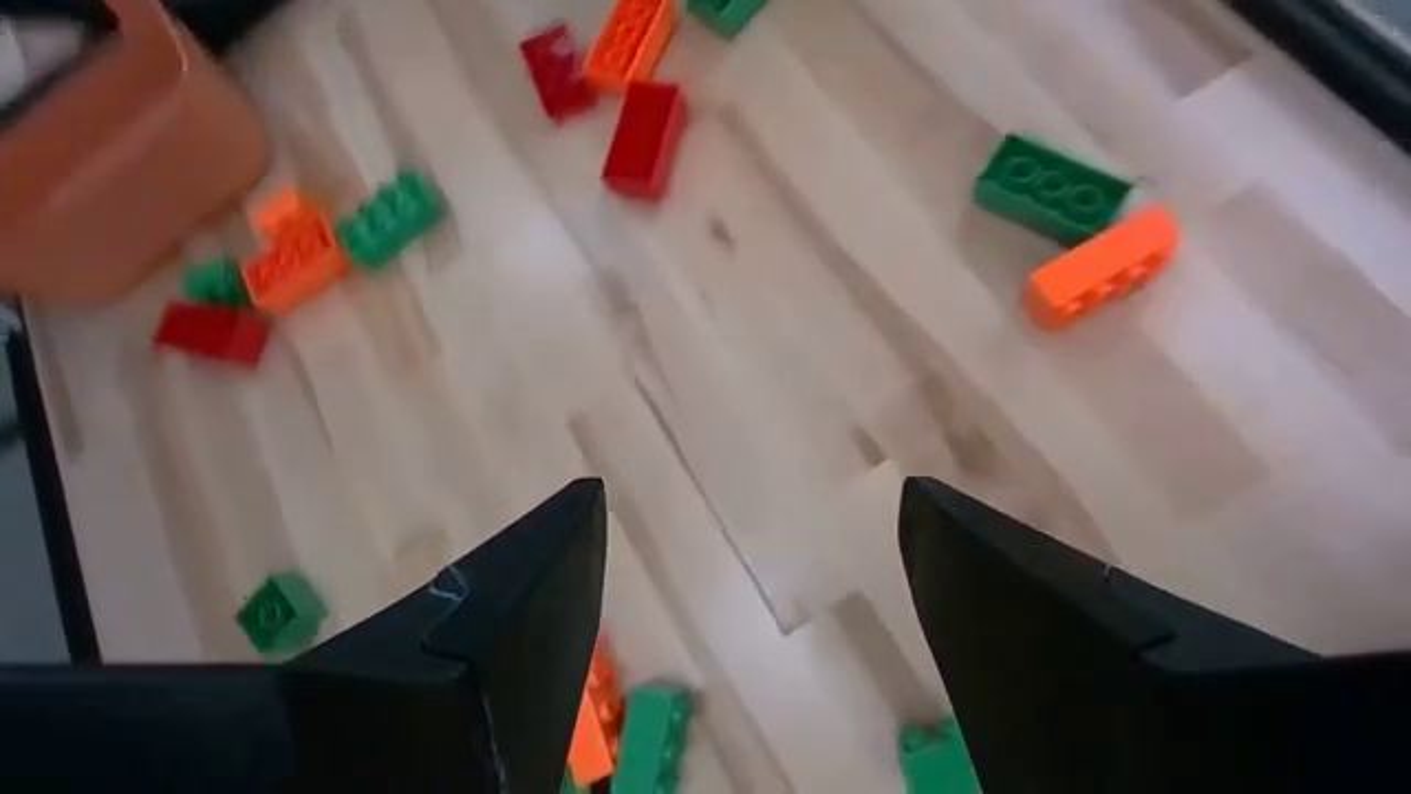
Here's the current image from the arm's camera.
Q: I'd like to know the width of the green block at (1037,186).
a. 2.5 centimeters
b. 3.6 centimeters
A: b
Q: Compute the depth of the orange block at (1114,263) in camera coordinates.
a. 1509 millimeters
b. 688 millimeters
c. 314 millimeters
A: c
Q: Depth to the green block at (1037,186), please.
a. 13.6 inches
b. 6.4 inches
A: a
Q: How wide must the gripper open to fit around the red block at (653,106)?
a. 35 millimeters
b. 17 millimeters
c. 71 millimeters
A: a
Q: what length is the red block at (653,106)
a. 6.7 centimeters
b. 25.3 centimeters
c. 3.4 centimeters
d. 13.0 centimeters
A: a
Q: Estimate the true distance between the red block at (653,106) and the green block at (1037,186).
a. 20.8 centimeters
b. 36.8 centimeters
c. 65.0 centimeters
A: a
